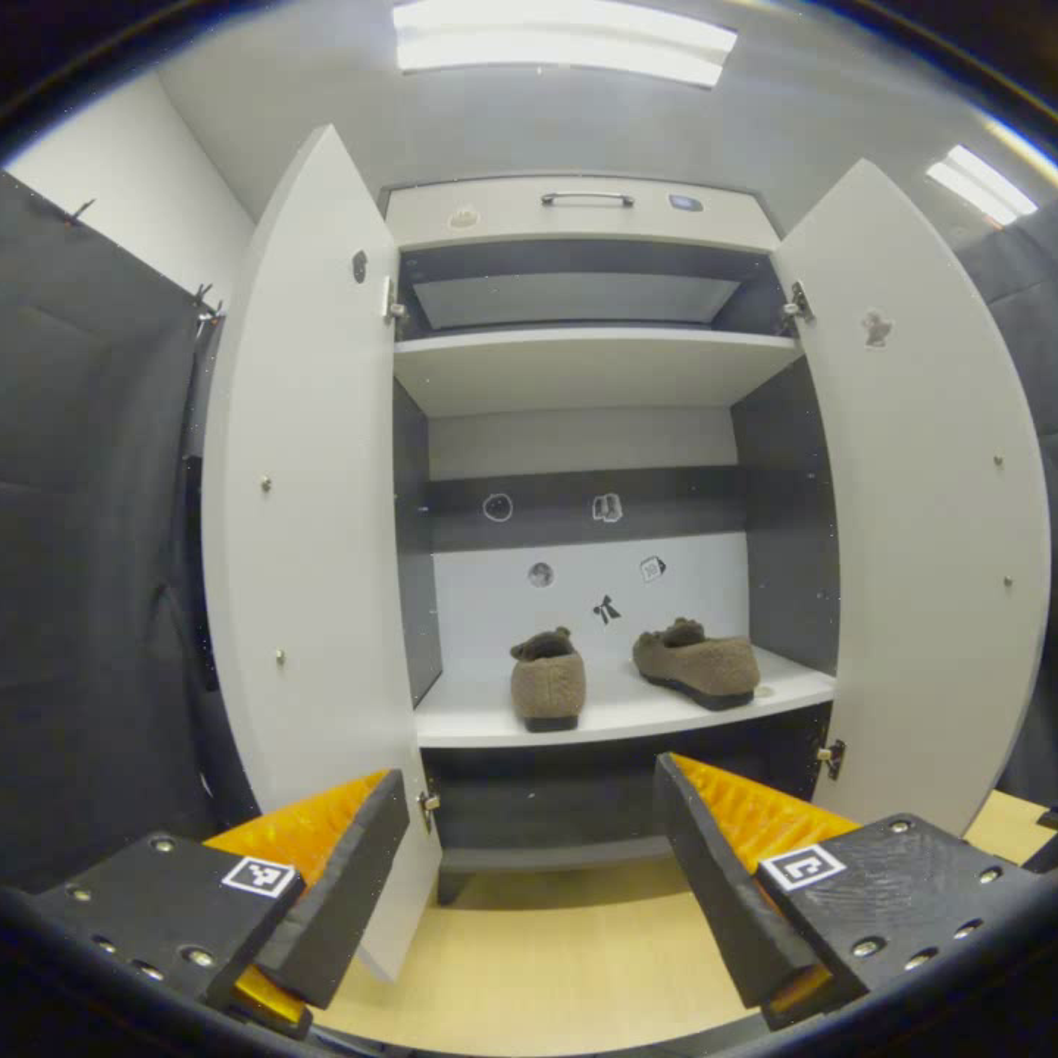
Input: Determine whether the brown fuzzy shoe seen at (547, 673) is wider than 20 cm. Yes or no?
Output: No
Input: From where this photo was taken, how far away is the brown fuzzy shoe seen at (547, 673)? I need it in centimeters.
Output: It's about 43.8 cm away.
